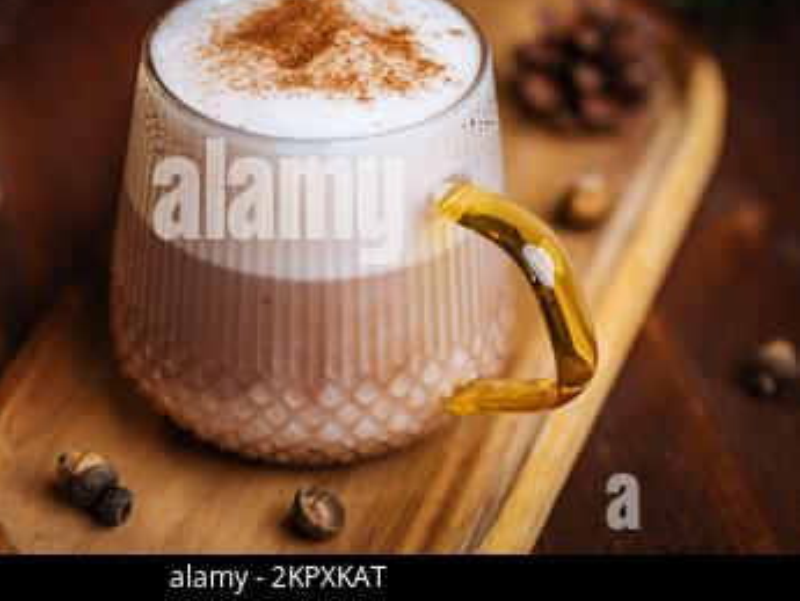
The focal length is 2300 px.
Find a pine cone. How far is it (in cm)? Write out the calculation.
Position in the image: (587, 68)
Edge pixels: (522, 107), (650, 26)
Apparent size = √((650 - 522)² + (107 - 26)²) = 151 px
True size ≈ 4.3 cm
Depth = focal length · true size / apparent size = 2300 · 4.3 / 151 = 65.5 cm
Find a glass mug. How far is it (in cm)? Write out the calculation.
Position in the image: (323, 298)
Edge pixels: (114, 284), (583, 302)
Apparent size = √((583 - 114)² + (302 - 284)²) = 469 px
True size ≈ 10.7 cm
Depth = focal length · true size / apparent size = 2300 · 10.7 / 469 = 52.5 cm
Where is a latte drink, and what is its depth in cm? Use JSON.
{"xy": [279, 263], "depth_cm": 51.1}
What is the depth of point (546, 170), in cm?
63.0
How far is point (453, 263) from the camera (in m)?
0.524
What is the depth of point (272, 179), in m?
0.503
